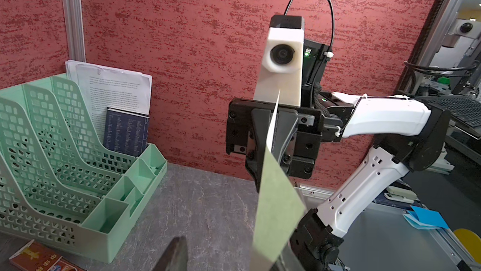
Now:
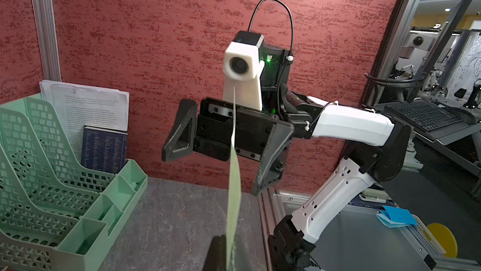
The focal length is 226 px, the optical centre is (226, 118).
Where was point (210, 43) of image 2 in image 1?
[236, 27]
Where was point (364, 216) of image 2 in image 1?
[390, 216]
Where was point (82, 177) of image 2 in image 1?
[104, 158]
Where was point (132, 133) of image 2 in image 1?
[153, 118]
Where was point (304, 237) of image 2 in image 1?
[333, 232]
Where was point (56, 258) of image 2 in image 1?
[80, 234]
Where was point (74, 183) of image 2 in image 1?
[97, 164]
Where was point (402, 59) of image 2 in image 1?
[444, 48]
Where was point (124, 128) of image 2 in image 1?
[146, 112]
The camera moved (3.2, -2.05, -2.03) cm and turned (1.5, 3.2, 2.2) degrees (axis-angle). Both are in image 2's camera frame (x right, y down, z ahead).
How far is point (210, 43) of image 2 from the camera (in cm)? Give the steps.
In image 1: (236, 27)
Lens distortion: small, but non-square pixels can throw off triangulation
Depth ~ 69.3 cm
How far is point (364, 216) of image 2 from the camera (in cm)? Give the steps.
In image 1: (390, 216)
Lens distortion: small, but non-square pixels can throw off triangulation
Depth ~ 83.0 cm
